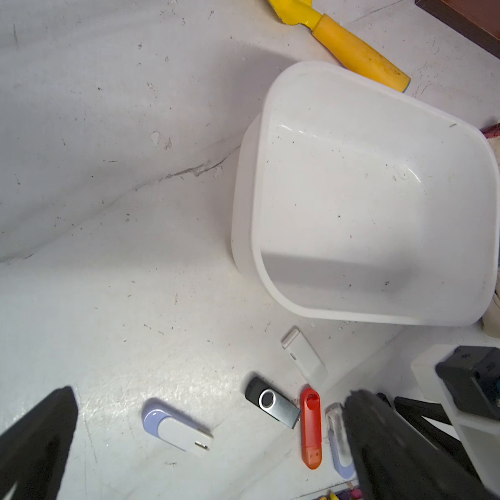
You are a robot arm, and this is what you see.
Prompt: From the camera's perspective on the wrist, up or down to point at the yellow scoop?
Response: Up.

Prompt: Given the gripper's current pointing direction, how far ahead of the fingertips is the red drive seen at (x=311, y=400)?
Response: 10.6 centimeters.

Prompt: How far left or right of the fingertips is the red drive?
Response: Right 8.7 centimeters.

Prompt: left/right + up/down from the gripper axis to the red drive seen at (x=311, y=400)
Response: Right 8.7 centimeters, down 14.3 centimeters.

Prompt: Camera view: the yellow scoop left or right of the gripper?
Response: Right.

